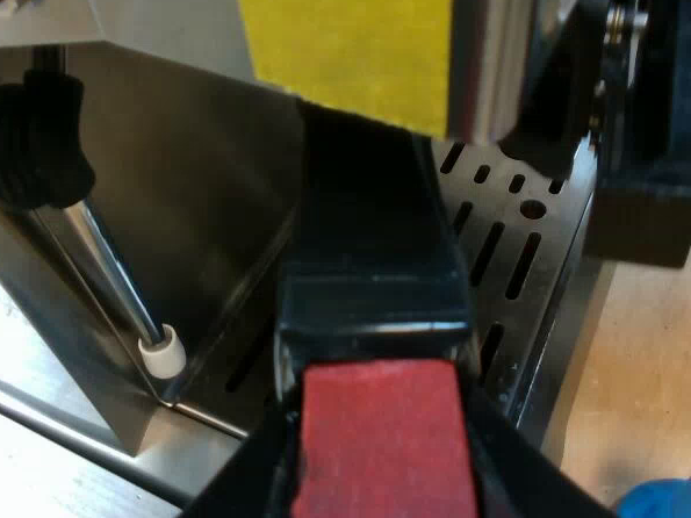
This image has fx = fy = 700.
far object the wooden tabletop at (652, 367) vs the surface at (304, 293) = the wooden tabletop at (652, 367)
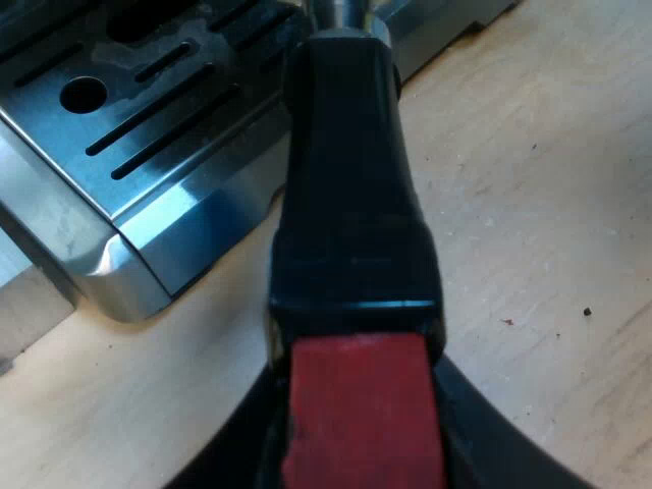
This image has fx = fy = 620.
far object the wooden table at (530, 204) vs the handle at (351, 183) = the wooden table
